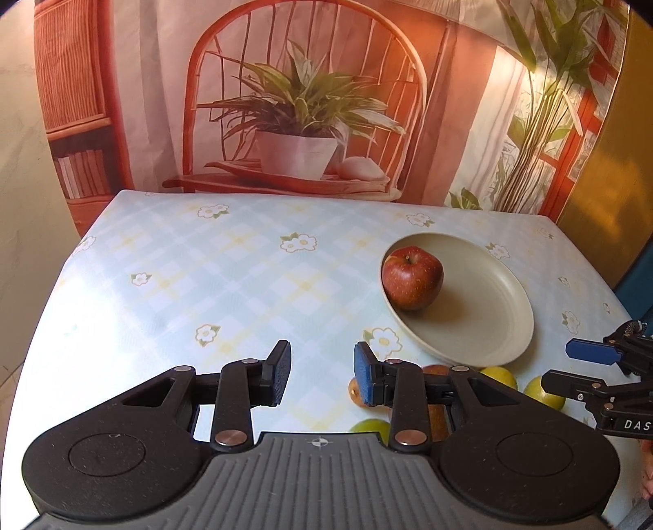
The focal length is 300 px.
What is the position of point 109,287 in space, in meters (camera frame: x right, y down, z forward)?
(-0.236, 0.012, 0.286)

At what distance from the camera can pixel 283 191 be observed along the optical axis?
55.2 centimetres

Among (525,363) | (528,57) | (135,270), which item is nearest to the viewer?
(525,363)

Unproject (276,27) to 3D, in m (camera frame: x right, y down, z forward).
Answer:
(-0.064, -0.367, 0.338)

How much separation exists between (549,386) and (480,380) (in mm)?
158

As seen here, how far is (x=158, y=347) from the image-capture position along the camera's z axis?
0.249 metres

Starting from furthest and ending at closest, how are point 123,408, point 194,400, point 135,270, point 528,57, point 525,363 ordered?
point 528,57, point 135,270, point 525,363, point 194,400, point 123,408

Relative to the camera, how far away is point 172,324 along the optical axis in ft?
0.882

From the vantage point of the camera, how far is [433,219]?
1.493 feet

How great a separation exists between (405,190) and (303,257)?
328mm

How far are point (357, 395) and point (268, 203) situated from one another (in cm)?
30.5

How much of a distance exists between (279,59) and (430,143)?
30.9cm

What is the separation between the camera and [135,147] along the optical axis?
445mm

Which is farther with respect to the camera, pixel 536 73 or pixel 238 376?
pixel 536 73

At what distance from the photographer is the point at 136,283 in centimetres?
29.7

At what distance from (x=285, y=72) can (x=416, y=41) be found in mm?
216

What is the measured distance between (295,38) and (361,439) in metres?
0.492

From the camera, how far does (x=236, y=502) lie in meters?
0.041

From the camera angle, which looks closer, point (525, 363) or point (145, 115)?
point (525, 363)

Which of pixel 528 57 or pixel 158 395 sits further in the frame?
pixel 528 57

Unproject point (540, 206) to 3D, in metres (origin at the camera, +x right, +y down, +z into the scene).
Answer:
(0.555, -0.176, 0.608)

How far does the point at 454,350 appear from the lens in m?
0.279

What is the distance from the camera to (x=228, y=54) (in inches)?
14.23
